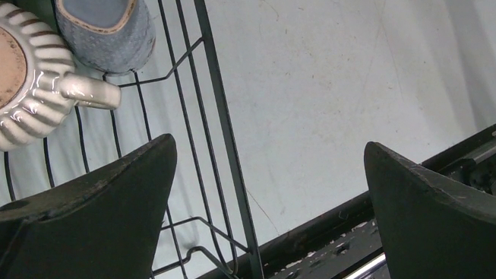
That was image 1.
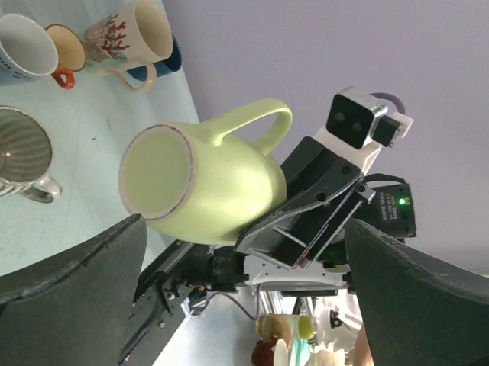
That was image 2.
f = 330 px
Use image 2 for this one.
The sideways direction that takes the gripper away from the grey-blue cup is right.
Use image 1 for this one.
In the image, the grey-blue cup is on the left.
